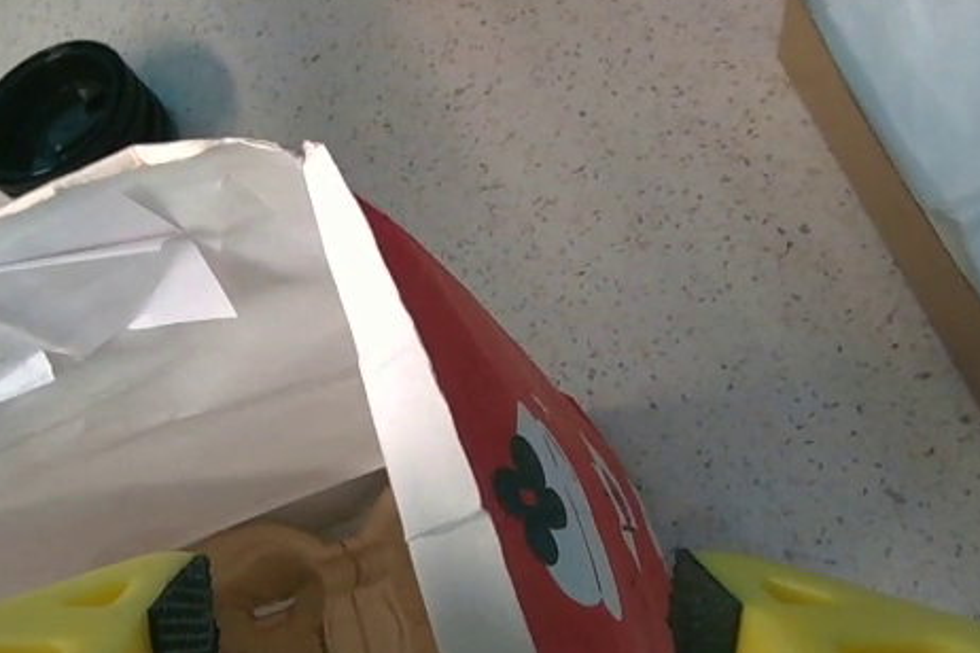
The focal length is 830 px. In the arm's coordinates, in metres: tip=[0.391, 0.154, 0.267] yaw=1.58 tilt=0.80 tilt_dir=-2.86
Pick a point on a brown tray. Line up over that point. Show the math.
Brown tray: pixel (329, 618)
Going straight down, the gripper lands at: (455, 589)
Error right in the image: about -0.107 m
Error up in the image: about -0.021 m
Image right, in the arm's axes = (cos(yaw), sin(yaw)) = (cos(1.58), sin(1.58)) = (-0.009, 1.000)
Image up, in the arm's axes = (-sin(yaw), cos(yaw)) = (-1.000, -0.009)
Move = error right * image right + error up * image up = -0.107 * (-0.009, 1.000) + (-0.021) * (-1.000, -0.009) = (0.022, -0.107) m
Goal = tip + move = (0.391, 0.154) + (0.022, -0.107) = (0.413, 0.047) m
Distance to move = sqrt(0.022^2 + (-0.107)^2) = 0.109 m
Lined up before the move (within 0.02 m)? 0.109 >= 0.02, so no
